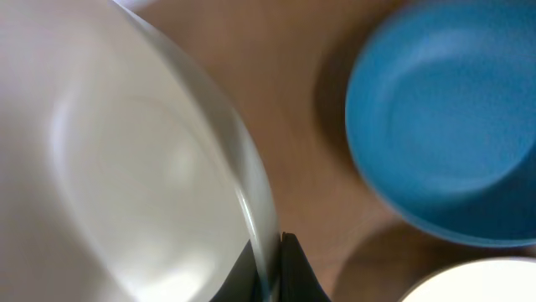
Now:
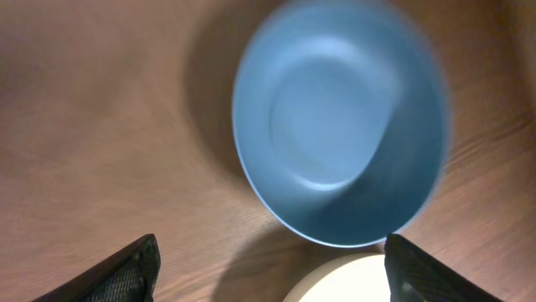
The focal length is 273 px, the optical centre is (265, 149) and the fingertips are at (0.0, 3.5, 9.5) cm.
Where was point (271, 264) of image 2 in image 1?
[394, 258]
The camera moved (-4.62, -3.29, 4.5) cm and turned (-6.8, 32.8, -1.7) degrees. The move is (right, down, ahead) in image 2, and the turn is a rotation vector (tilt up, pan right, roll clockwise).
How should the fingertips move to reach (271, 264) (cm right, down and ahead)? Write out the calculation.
Match in image 1: (394, 258)
Lens distortion: small
With the camera's turn undone = (394, 258) rotated by (6.8, -32.8, 1.7) degrees = (225, 215)
Shift in y = 215 - 264 = -49 px
Pixels from centre = 215 - 149 = 66 px
Depth = (focal length * move down - pixels from centre * move ahead) / shift = (273 * (-3.29) - 66 * 4.5) / (-49) = (-898.17 - 297) / (-49) = -1195.17 / (-49) = 24.4 cm
Right of the camera = (x - centre x) * depth / focal length = (271 - 265) * 24.4 / 273 = 0.5 cm
Down from the camera = (y - centre y) * depth / focal length = (264 - 149) * 24.4 / 273 = 10.3 cm
Offset = (right, down, depth) - fingertips = (0.5, 10.3, 24.4) - (0.0, 3.5, 9.5) = (0.5, 6.8, 14.9) cm
Would closing now pinch that exact spot? no
